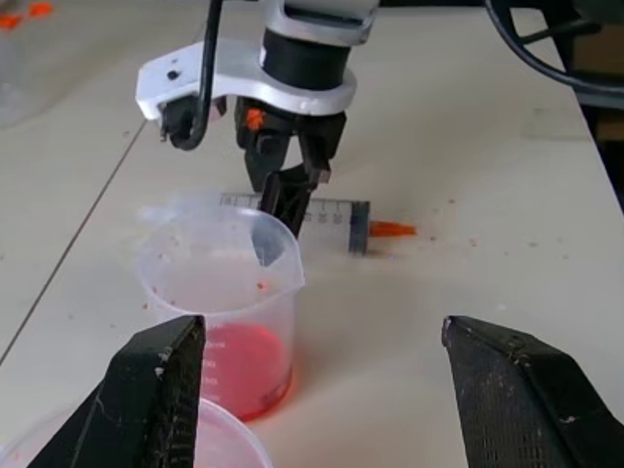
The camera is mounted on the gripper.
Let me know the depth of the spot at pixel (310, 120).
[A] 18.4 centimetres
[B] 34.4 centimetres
B
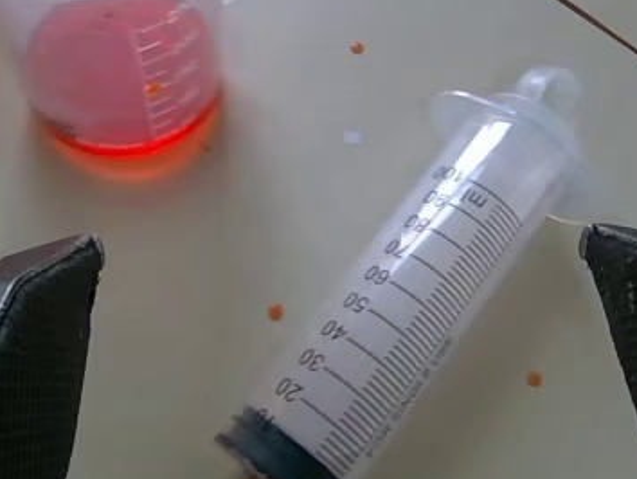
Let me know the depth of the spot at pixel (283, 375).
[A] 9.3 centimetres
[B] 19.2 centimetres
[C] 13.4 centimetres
B
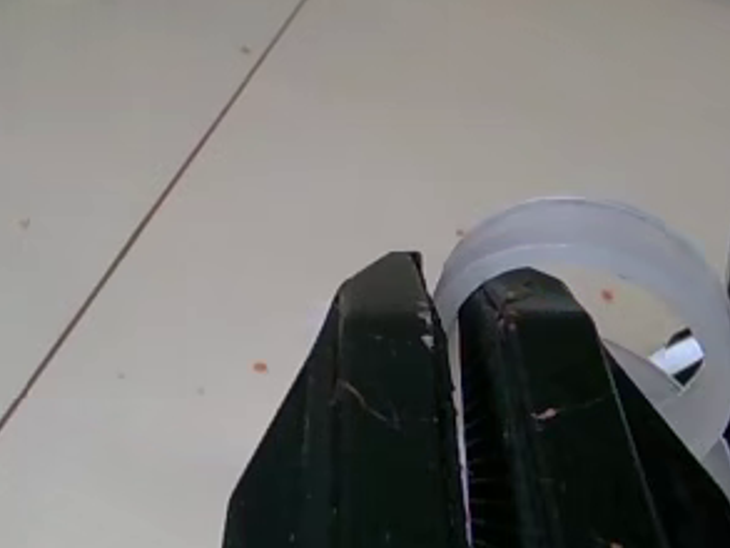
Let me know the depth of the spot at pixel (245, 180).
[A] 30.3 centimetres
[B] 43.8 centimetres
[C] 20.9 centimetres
B
